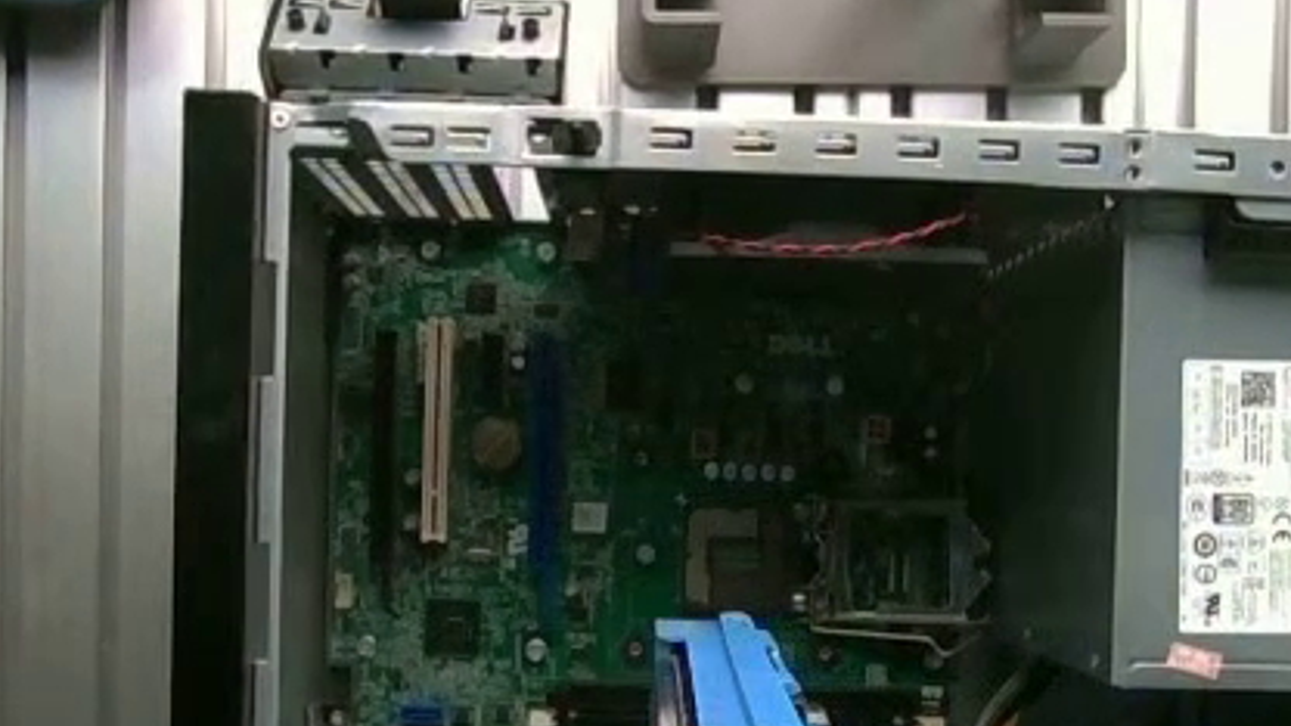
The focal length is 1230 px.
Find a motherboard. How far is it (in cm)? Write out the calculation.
Position in the image: (612, 445)
Edges: (332, 539), (984, 548)
Span in the image = √((984 − 332)² + (548 − 539)²) = 652 px
Actual span ≈ 25.0 cm
Distance = focal length × actual span ÷ span in the image = 1230 × 25.0 ÷ 652 = 47.2 cm
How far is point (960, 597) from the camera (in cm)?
46.5
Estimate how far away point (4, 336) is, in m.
0.490
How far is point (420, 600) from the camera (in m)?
0.480
